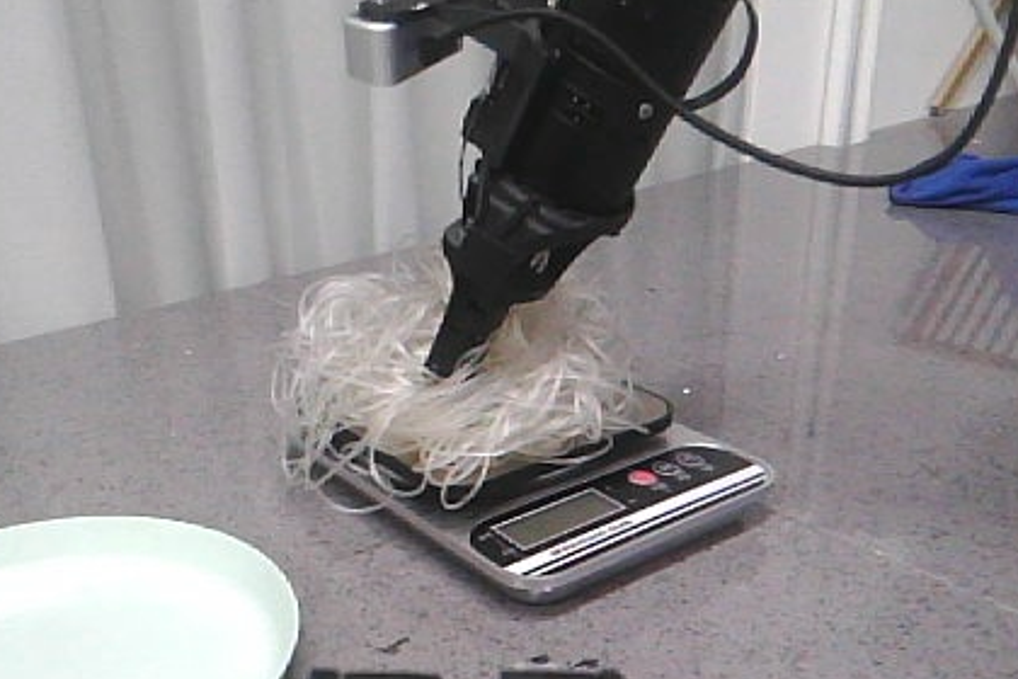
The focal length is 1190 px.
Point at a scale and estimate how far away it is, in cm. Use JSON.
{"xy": [553, 527], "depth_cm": 47.5}
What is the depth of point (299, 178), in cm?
89.6
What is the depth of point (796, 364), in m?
0.68
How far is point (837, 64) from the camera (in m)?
1.16
